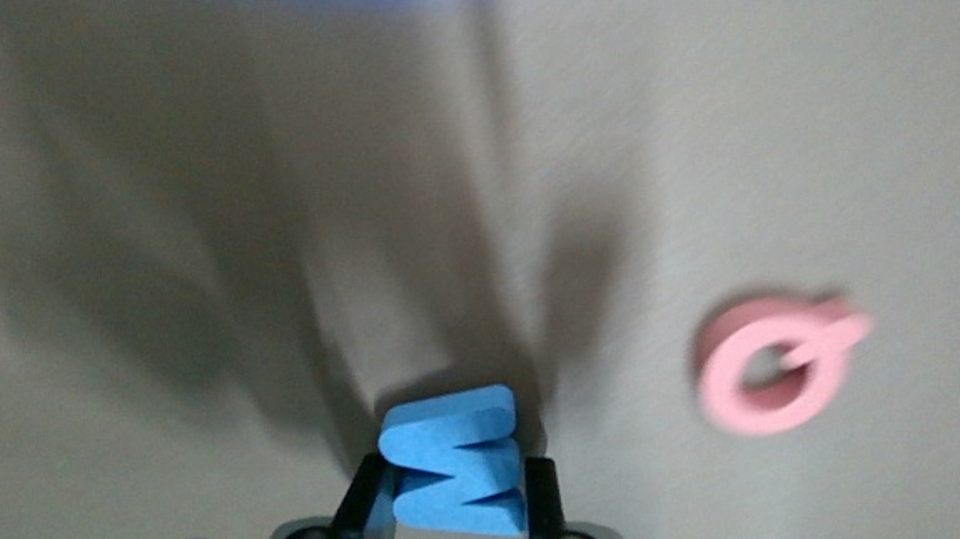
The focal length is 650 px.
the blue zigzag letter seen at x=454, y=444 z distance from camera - 14.1 cm.
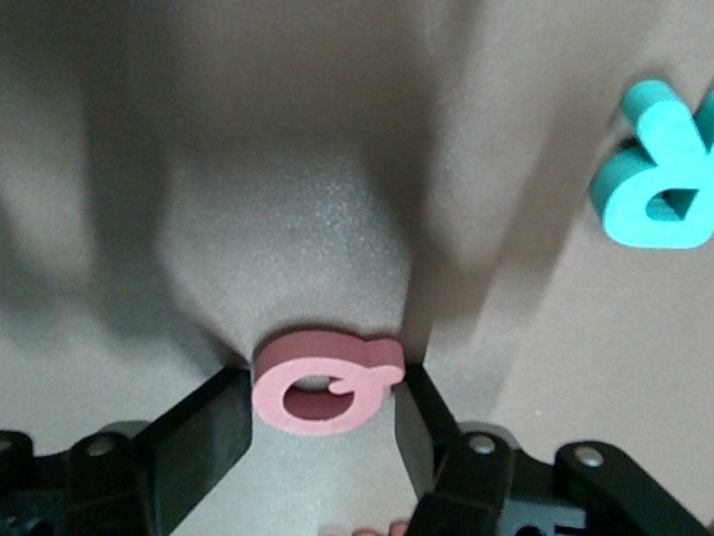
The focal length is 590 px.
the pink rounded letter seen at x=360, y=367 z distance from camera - 13.8 cm.
